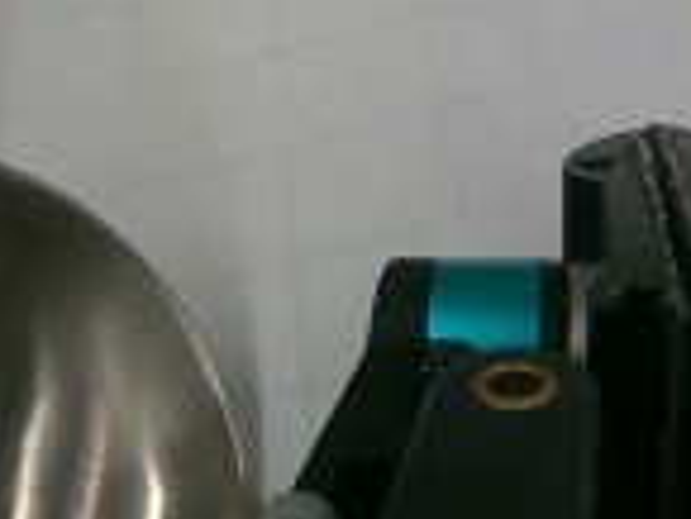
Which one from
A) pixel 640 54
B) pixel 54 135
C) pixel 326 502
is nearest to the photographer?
pixel 326 502

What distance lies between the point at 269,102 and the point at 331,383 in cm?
5.0

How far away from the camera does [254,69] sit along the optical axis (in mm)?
166

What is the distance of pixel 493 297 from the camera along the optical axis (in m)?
0.084

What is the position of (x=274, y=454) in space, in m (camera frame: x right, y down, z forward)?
(-0.007, 0.022, 0.122)

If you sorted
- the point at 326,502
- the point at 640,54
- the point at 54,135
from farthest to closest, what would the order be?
1. the point at 54,135
2. the point at 640,54
3. the point at 326,502

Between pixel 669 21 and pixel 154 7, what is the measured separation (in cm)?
8.6

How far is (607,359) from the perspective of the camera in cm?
7.4

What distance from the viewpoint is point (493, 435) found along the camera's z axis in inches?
2.53

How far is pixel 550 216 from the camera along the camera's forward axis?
0.447 feet

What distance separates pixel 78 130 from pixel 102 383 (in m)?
0.061

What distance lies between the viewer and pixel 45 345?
0.118m

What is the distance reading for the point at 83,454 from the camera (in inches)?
4.70

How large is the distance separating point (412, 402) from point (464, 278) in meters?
0.012

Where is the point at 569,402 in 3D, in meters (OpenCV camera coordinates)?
(0.015, 0.009, 0.067)

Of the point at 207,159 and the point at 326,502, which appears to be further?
the point at 207,159

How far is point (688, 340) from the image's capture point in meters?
0.074

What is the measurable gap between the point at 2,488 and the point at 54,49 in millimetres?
88

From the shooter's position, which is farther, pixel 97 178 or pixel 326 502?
pixel 97 178

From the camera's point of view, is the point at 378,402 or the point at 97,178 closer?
the point at 378,402

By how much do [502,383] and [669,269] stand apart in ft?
0.057

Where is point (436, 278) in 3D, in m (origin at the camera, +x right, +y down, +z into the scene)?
(0.008, 0.002, 0.087)

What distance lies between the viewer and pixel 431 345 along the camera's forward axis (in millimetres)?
83
